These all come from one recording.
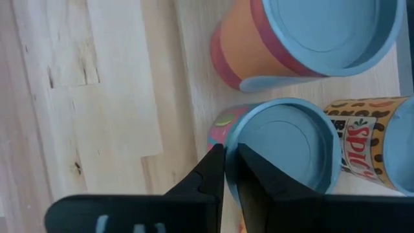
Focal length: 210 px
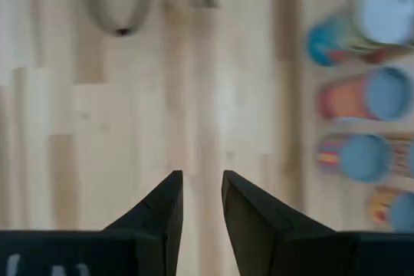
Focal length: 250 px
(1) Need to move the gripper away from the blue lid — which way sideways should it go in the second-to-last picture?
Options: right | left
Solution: left
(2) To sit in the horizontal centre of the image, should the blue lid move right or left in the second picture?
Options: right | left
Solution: left
